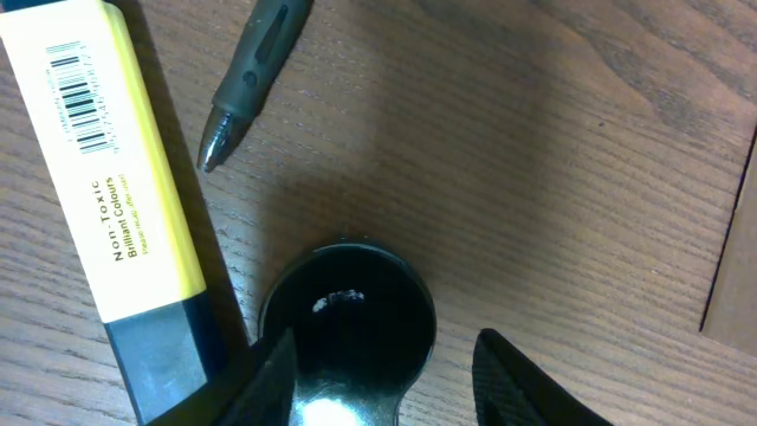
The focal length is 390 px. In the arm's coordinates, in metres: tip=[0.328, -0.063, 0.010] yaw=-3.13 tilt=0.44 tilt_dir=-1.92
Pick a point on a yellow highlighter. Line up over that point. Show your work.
Yellow highlighter: at (66, 42)
Where the gripper would land: (374, 342)
Gap right in the picture ≈ -0.071 m
Gap up in the picture ≈ 0.073 m
Picture right, in the arm's axes = (cos(yaw), sin(yaw)) = (cos(-3.13), sin(-3.13)) = (-1.000, -0.012)
Picture up, in the arm's axes = (-sin(yaw), cos(yaw)) = (0.012, -1.000)
Move = gap right × picture right + gap up × picture up = -0.071 × (-1.000, -0.012) + 0.073 × (0.012, -1.000) = (0.072, -0.072) m
Goal = tip + move = (0.328, -0.063) + (0.072, -0.072) = (0.400, -0.135) m
Distance to move = √(0.072² + (-0.072)²) = 0.102 m
Already lined up (within 0.02 m)? 0.102 ≥ 0.02, so no
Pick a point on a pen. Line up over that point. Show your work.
Pen: at (275, 25)
Where the gripper would land: (374, 342)
Gap right in the picture ≈ -0.025 m
Gap up in the picture ≈ 0.082 m
Picture right, in the arm's axes = (cos(yaw), sin(yaw)) = (cos(-3.13), sin(-3.13)) = (-1.000, -0.012)
Picture up, in the arm's axes = (-sin(yaw), cos(yaw)) = (0.012, -1.000)
Move = gap right × picture right + gap up × picture up = -0.025 × (-1.000, -0.012) + 0.082 × (0.012, -1.000) = (0.026, -0.082) m
Goal = tip + move = (0.328, -0.063) + (0.026, -0.082) = (0.354, -0.145) m
Distance to move = √(0.026² + (-0.082)²) = 0.086 m
Already lined up (within 0.02 m)? 0.086 ≥ 0.02, so no
